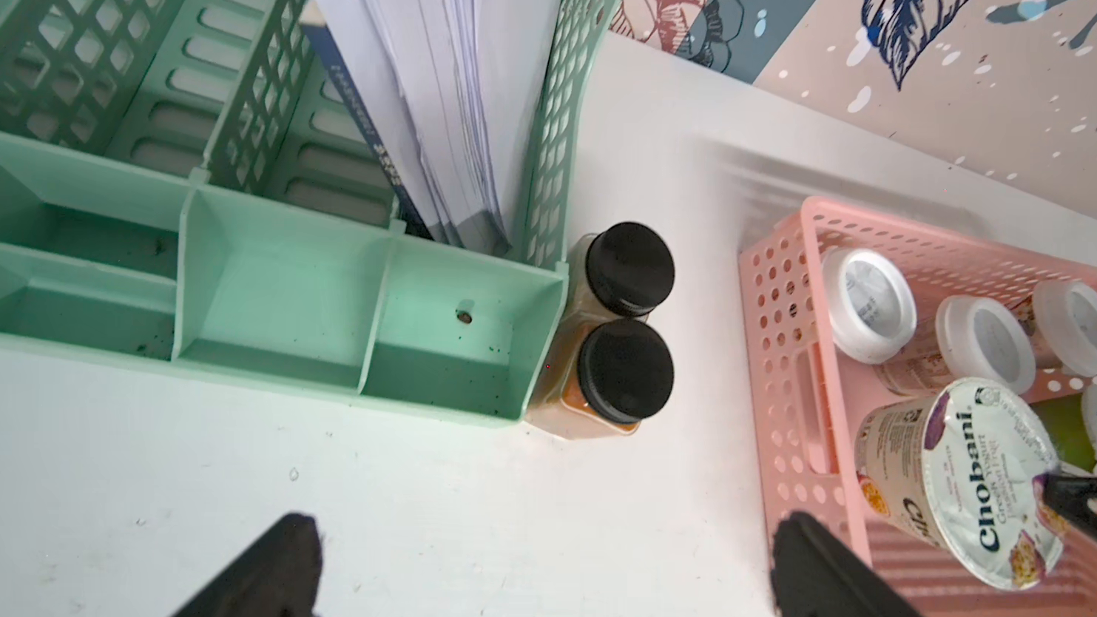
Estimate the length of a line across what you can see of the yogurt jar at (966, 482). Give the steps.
Physical span ≈ 8.9 cm
Endpoints: (928, 542), (1019, 399)
Span in the image = √((1019 − 928)² + (542 − 399)²) = 169 px
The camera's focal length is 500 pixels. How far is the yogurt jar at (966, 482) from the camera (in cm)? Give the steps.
Depth = focal length × physical span / span in the image = 500 × 8.9 / 169 = 26.3 cm
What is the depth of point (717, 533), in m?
0.318
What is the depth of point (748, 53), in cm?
46.2
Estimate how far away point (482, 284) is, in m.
0.262
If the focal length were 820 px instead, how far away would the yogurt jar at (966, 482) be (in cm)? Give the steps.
Depth = focal length × physical span / span in the image = 820 × 8.9 / 169 = 43.2 cm
